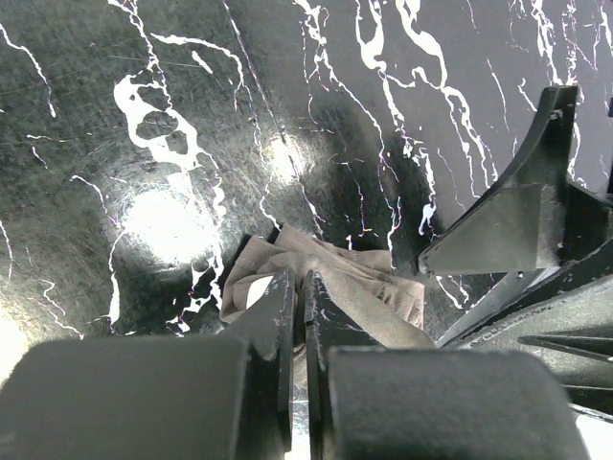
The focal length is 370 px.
<question>whats closer to the camera point x=488, y=213 or point x=352, y=387</question>
<answer>point x=352, y=387</answer>
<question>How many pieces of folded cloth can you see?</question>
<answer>You can see one piece of folded cloth.</answer>
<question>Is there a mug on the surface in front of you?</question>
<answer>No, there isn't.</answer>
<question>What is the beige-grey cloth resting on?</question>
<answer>A dark, glossy surface with white veins</answer>
<question>For this image, determine the depth of point x=147, y=236.</question>
<answer>0.155 metres</answer>
<question>I'm trying to figure out if point x=93, y=231 or point x=420, y=299 is closer to the camera. Which?</question>
<answer>point x=93, y=231</answer>
<question>Quick one: depth of the cloth located at x=369, y=273?</question>
<answer>0.199 metres</answer>
